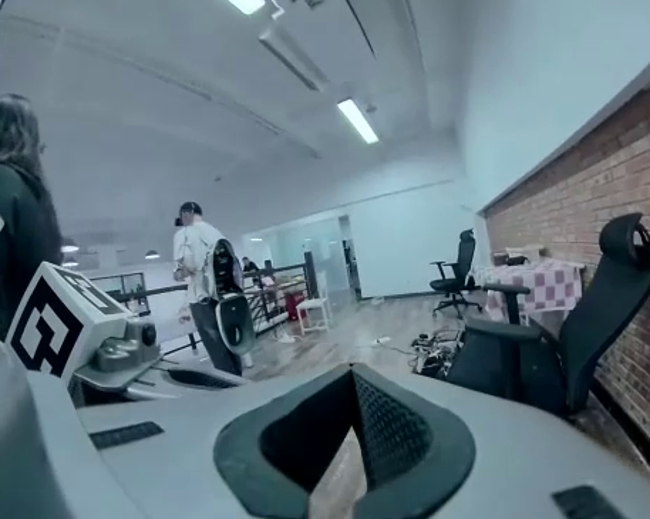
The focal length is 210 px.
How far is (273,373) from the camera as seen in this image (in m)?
2.02

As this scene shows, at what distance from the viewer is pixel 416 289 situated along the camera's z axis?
152.98 inches

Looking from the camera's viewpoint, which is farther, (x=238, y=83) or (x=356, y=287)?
(x=356, y=287)

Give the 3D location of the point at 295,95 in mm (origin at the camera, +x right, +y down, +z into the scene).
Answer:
(-476, -2288, 2604)

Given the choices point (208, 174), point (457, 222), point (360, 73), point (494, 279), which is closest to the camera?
point (494, 279)

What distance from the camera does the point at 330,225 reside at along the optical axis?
4762mm

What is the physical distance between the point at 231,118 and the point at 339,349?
3.59 meters

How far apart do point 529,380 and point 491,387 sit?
0.603ft

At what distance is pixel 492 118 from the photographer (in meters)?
1.41

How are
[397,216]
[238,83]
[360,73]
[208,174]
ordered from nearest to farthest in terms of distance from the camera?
[360,73] < [238,83] < [397,216] < [208,174]

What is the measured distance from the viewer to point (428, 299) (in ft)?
11.64

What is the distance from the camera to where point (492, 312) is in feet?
3.28

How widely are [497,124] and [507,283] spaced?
1515 mm

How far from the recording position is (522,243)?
1.68 metres

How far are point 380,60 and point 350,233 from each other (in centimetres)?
320.5

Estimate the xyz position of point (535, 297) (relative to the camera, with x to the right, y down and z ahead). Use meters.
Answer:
(1.206, 0.228, 0.886)

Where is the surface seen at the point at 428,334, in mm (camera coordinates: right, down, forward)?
(1145, 855, 2147)

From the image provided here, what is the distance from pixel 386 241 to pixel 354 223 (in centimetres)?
75.2

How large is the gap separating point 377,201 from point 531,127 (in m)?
3.25

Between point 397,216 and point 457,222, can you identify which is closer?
point 457,222

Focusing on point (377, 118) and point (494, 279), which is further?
point (377, 118)

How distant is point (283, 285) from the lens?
11.959ft

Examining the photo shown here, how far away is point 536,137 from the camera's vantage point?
33.16 inches
